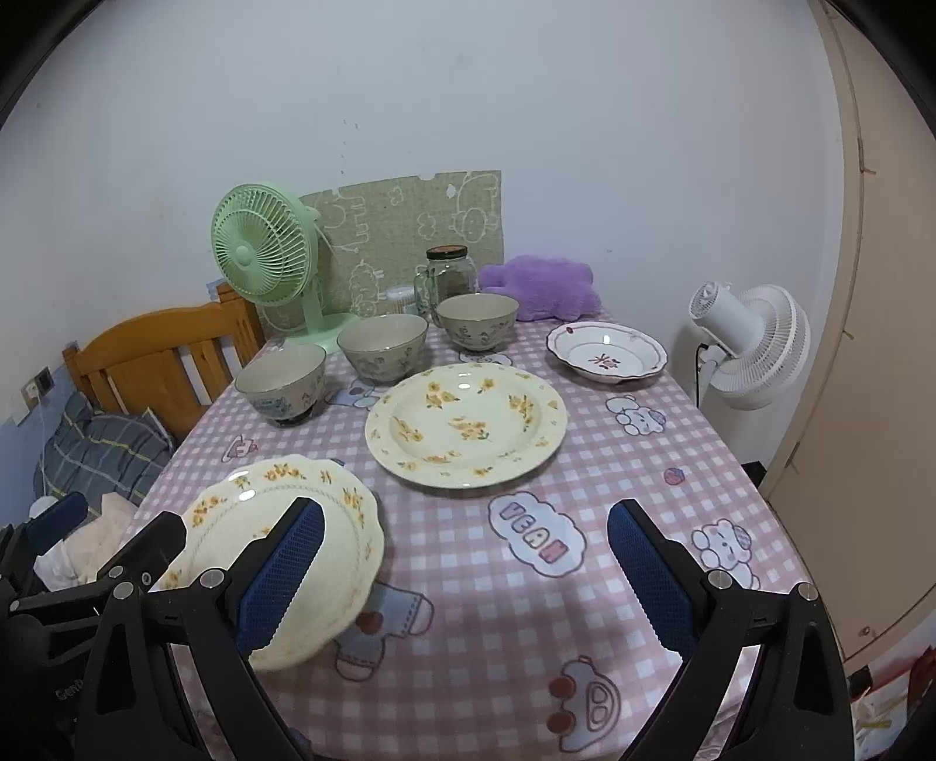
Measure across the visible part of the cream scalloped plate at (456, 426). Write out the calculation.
Actual span: about 20.2 cm
Edges: (365, 425), (566, 425)
Span in the image = 566 - 365 = 201 px
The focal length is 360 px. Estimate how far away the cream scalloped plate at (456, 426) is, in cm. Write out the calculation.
Distance = focal length * actual span / span in the image = 360 * 20.2 / 201 = 36.2 cm
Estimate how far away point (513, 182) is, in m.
0.593
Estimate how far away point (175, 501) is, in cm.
31.2
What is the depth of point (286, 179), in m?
0.558
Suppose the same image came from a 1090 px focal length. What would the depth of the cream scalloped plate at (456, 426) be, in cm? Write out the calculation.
Distance = focal length * actual span / span in the image = 1090 * 20.2 / 201 = 109.5 cm
